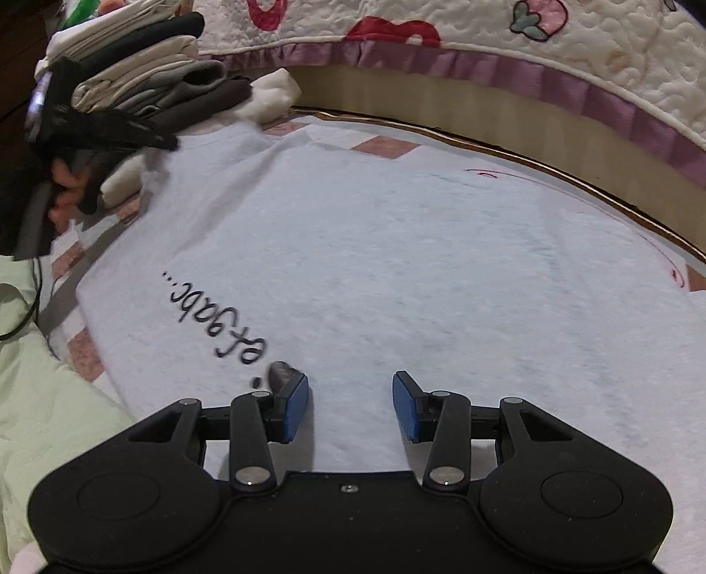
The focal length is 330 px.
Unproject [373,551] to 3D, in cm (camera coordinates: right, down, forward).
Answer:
(0.3, 3.6, 3.9)

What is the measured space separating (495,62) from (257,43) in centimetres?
49.6

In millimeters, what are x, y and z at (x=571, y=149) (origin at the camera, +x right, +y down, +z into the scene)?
(272, -194, 305)

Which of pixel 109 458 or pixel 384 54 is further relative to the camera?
pixel 384 54

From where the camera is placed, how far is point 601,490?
4.3cm

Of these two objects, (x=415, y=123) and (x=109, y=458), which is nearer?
(x=109, y=458)

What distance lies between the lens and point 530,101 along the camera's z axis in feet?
0.987

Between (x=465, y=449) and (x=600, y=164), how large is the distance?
411 mm

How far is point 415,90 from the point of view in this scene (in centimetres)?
39.6

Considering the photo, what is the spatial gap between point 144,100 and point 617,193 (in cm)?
65.0

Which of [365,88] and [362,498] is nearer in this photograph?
[362,498]

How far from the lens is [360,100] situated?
47.0cm

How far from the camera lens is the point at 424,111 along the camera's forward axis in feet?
1.367

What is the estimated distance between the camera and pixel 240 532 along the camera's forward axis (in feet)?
0.134

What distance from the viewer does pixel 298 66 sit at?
0.477 metres

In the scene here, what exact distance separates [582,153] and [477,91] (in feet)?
0.517

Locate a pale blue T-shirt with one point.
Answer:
(374, 247)

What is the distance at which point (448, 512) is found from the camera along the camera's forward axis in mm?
47
